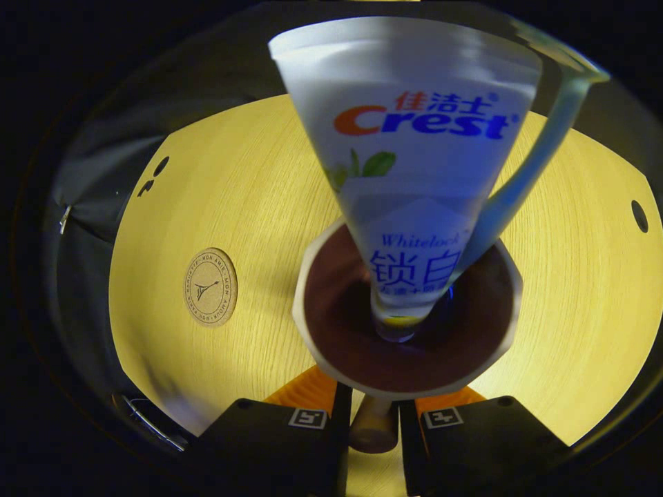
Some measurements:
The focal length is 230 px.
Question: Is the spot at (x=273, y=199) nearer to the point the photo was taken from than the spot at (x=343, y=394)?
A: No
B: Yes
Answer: A

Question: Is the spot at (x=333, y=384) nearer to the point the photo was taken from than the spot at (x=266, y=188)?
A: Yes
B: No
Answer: A

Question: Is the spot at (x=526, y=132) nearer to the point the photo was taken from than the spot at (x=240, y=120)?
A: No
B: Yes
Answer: B

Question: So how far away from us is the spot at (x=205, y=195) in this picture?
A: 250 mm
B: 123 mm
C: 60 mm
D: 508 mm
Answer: A

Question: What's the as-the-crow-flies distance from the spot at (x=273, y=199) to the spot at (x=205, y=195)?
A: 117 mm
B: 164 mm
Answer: A

